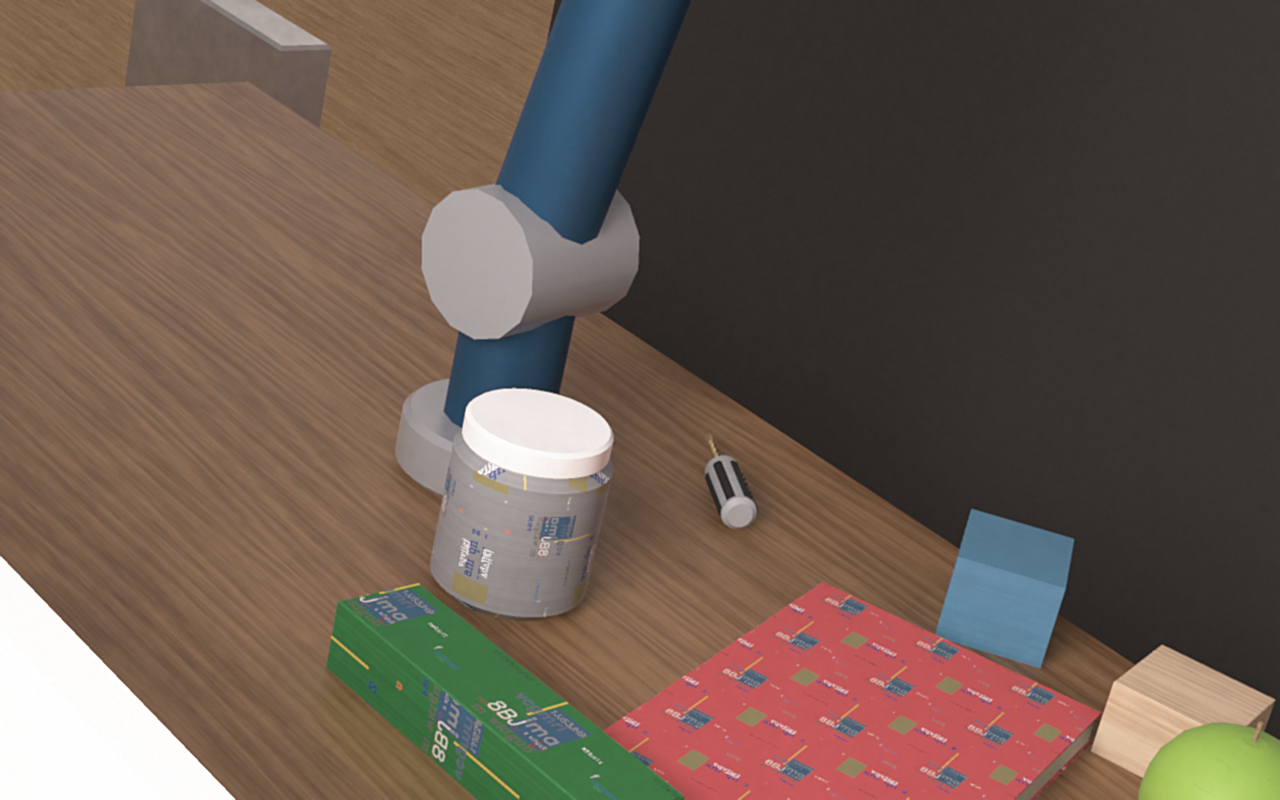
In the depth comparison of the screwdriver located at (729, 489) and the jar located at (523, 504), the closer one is the jar.
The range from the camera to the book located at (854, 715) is 1.17 m.
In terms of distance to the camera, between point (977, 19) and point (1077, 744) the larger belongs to point (977, 19).
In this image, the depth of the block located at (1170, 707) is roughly 1.19 m.
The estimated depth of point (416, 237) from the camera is 1.68 m.
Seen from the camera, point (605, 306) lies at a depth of 1.34 m.
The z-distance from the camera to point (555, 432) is 1.20 m.
